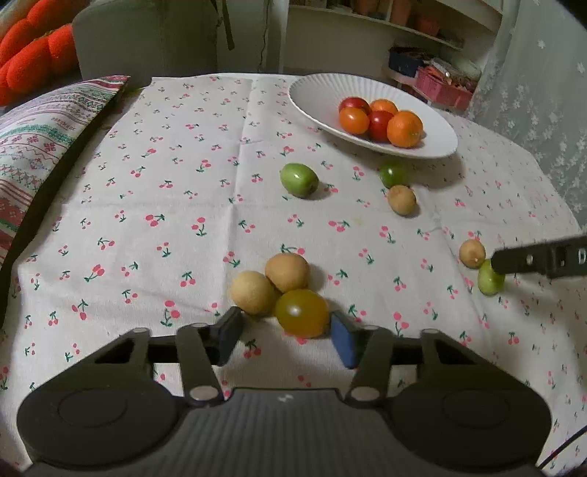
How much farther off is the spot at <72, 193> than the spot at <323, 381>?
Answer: by 3.0 inches
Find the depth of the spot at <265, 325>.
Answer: 6.3 inches or so.
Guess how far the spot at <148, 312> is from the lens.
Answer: Its depth is about 6.1 inches.
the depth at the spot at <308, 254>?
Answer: I'd estimate 7.8 inches.
